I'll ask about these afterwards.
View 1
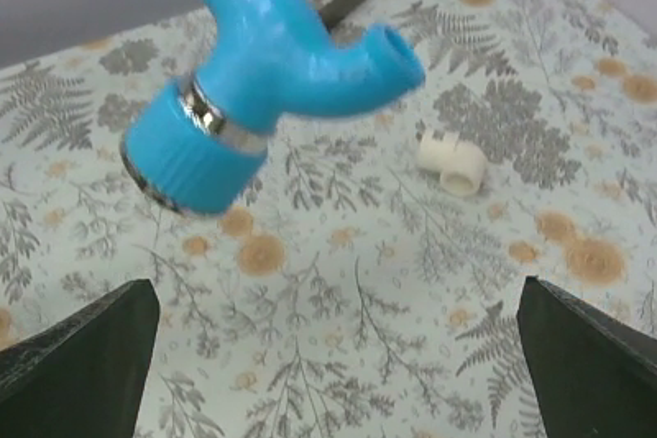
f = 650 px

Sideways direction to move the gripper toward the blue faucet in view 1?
Left

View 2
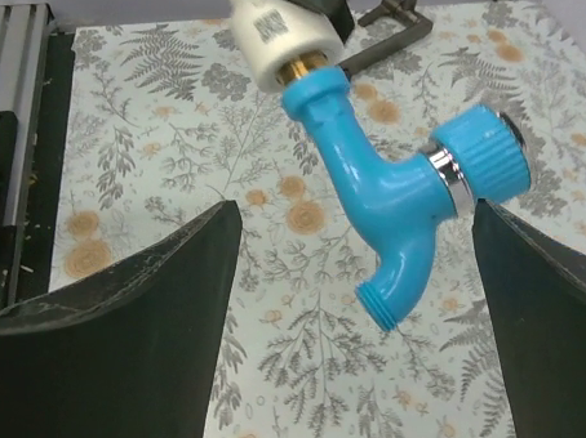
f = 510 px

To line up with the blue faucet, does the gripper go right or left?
Right

